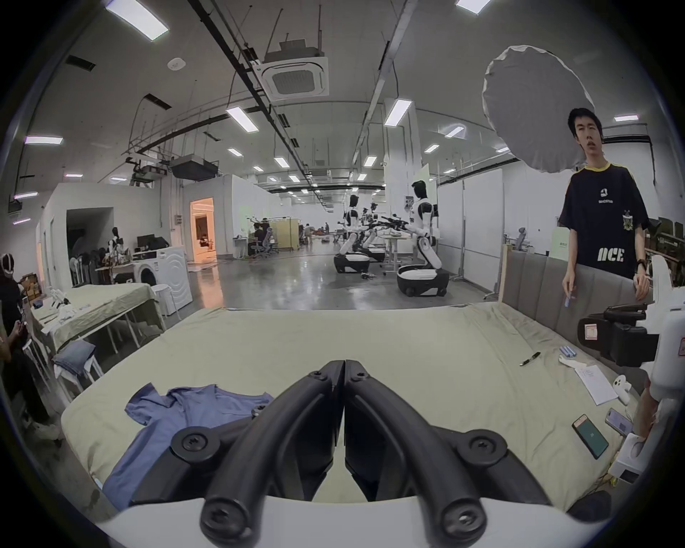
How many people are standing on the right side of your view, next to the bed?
There is one person standing there.
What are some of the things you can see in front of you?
I can see a bed with a greenish sheet, a crumpled blue shirt, a phone, a pen, a standing person, some robots and ceiling lights.
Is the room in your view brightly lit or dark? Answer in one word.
Bright
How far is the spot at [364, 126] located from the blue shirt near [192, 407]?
Taking depth into account, the spot at [364, 126] and the blue shirt near [192, 407] are 7.40 m apart.
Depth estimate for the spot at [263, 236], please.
Measured from the camera, the spot at [263, 236] is 6.95 m away.
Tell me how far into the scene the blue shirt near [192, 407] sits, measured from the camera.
The z-distance from the camera to the blue shirt near [192, 407] is 0.38 m.
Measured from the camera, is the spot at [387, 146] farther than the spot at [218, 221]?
No.
